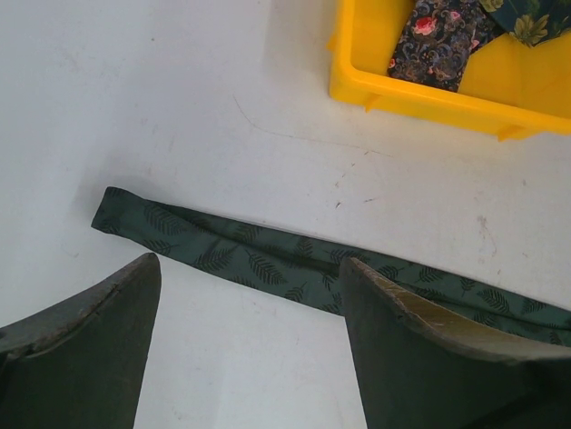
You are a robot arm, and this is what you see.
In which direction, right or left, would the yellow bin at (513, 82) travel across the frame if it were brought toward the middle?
left
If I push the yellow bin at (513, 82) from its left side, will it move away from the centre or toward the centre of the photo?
away from the centre
